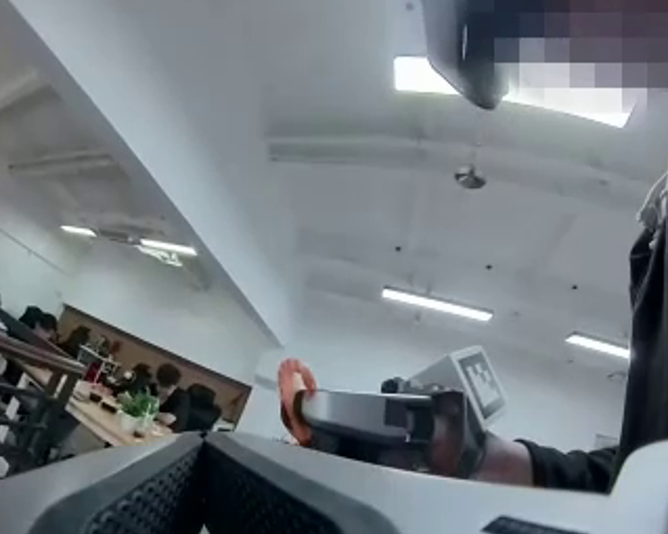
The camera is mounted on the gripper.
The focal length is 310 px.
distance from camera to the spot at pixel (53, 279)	466.7 cm
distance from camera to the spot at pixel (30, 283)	422.0 cm
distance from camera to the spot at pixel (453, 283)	399.6 cm
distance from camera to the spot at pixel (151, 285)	502.0 cm
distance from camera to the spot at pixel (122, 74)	115.5 cm
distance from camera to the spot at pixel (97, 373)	418.3 cm
